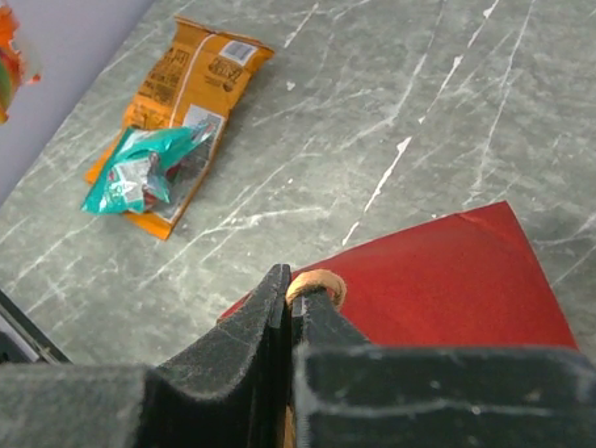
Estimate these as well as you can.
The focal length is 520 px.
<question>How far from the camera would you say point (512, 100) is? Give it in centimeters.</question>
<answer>about 54.2 cm</answer>
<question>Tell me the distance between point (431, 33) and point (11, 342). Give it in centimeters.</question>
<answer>about 65.3 cm</answer>
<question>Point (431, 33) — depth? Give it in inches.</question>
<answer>about 24.0 in</answer>
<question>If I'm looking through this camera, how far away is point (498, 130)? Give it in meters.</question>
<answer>about 0.537 m</answer>
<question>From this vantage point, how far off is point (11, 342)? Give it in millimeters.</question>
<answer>about 671 mm</answer>
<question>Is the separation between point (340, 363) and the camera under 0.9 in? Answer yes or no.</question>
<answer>no</answer>
